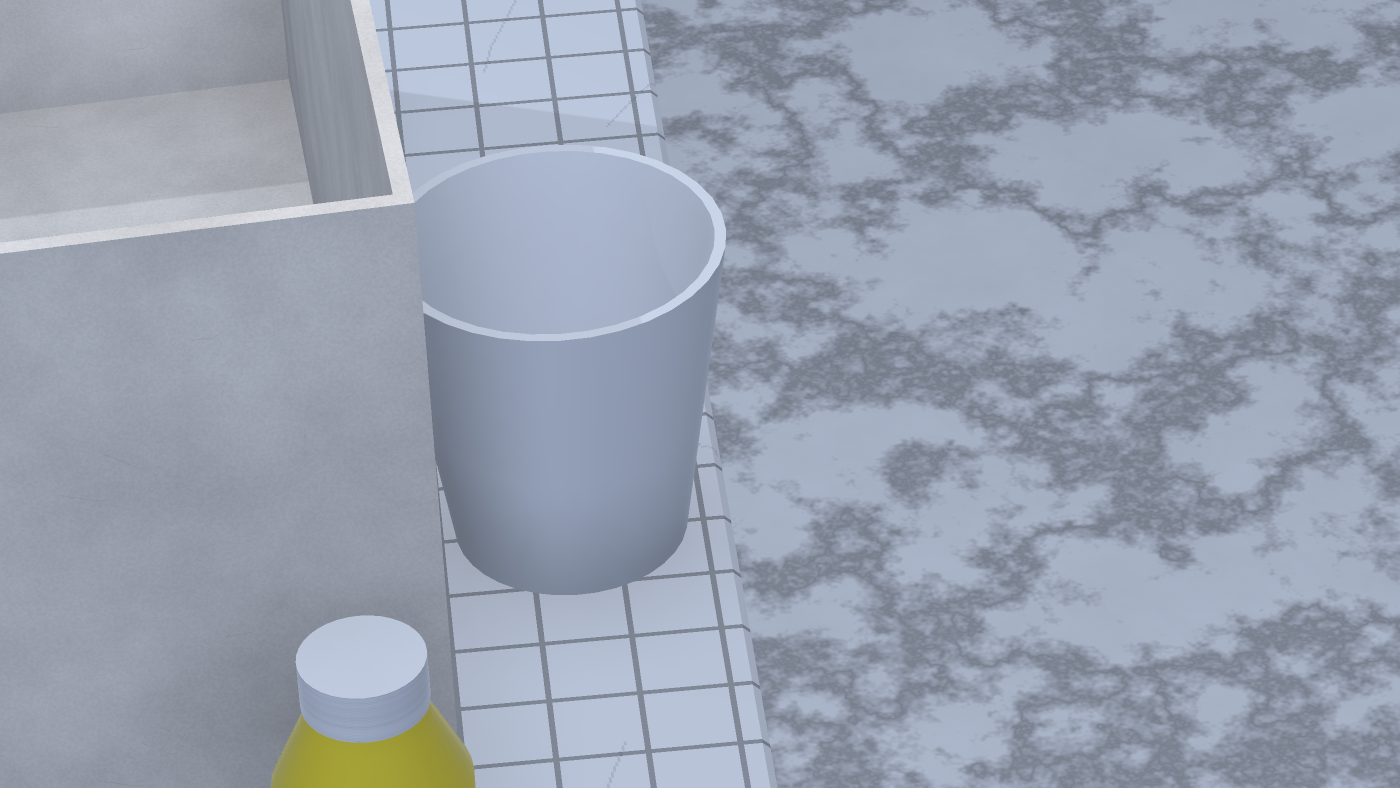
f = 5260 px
[request] Tell me the distance from the viewpoint to the cup at (x=576, y=410).
[reply] Around 136 cm.
[request] From this vantage point, how far off is pixel (x=449, y=204)?
[reply] It's about 140 cm away.
[request] Pixel (x=1074, y=346) or pixel (x=312, y=223), which one's closer?
[reply] Pretty sure it's pixel (x=312, y=223).
[request] Pixel (x=859, y=726) — depth?
[reply] I'd estimate 265 cm.
[request] Estimate, in the real 3D scene, the distance from pixel (x=449, y=204) to the cup at (x=576, y=410).
[reply] 8 cm or so.
[request] how far is it pixel (x=859, y=726) to pixel (x=312, y=223)
[reply] ~151 cm
